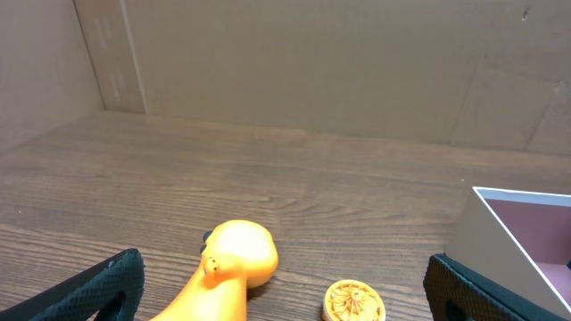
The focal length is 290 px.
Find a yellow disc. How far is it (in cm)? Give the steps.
Pixel: (354, 301)
Edge pixels: (324, 300), (381, 300)
Apparent size = 381 − 324 = 57 px
Real size ≈ 4.9 cm
Distance from the camera = focal length × real size / apparent size = 290 × 4.9 / 57 = 24.9 cm
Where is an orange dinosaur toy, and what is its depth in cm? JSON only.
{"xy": [234, 267], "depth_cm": 22.1}
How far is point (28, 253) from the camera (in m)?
0.309
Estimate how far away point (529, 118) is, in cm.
53.7
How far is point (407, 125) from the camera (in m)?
0.579
